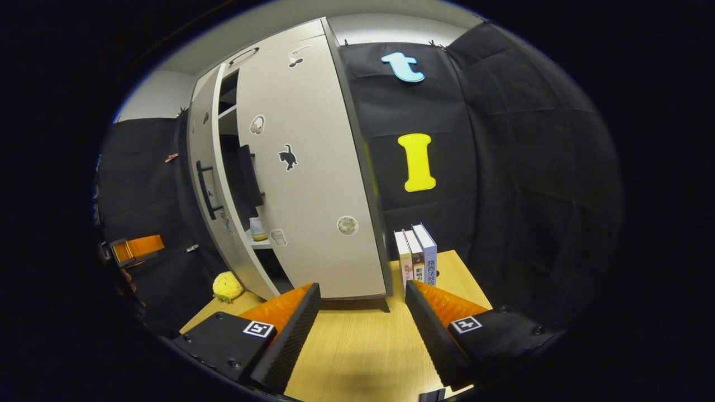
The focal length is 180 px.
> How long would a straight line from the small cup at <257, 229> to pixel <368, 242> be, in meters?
0.307 m.
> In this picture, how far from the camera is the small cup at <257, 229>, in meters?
0.429 m.
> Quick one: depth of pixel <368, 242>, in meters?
0.363 m.
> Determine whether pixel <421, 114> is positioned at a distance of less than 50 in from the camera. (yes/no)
Yes.
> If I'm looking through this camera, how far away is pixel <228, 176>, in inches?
20.6 in.
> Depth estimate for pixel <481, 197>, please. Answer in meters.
0.758 m.
